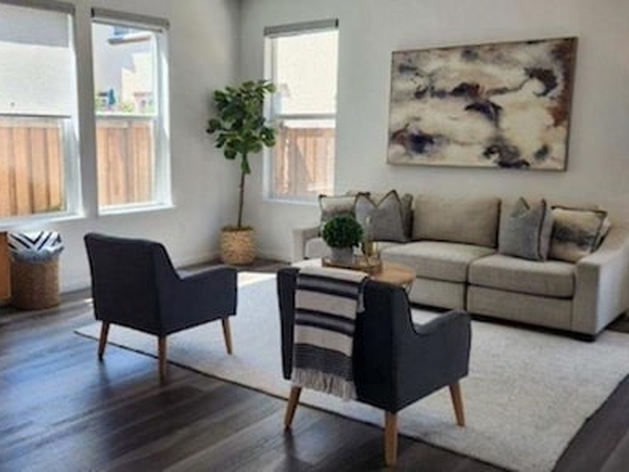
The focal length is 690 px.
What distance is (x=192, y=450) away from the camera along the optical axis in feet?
9.53

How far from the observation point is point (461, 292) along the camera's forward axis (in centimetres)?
506

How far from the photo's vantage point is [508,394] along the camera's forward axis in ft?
12.0

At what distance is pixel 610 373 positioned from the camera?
13.1ft

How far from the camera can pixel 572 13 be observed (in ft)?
17.3

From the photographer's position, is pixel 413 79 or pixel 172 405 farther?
pixel 413 79

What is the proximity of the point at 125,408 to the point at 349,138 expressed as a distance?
3.84 meters

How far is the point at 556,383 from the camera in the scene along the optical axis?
3.84 m

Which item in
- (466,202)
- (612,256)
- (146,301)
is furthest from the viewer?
(466,202)

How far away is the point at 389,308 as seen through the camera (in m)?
2.69

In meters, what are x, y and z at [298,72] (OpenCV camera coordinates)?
(-0.16, -1.60, 6.78)

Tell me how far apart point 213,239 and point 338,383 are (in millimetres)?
4399

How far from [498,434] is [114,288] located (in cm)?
208

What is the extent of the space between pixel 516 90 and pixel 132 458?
4.08 metres

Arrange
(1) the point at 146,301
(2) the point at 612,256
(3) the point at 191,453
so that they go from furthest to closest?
(2) the point at 612,256, (1) the point at 146,301, (3) the point at 191,453

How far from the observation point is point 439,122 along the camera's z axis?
590 centimetres

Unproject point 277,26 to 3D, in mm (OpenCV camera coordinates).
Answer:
(-364, -2047, 6736)

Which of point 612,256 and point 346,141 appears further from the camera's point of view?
point 346,141

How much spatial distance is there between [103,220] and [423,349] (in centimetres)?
376

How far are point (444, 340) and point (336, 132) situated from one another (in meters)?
3.85

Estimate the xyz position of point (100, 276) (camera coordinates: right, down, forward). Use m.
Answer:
(-1.21, 0.23, 3.79)

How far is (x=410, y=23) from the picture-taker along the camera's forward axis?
6000 mm

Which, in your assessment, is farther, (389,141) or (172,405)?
(389,141)
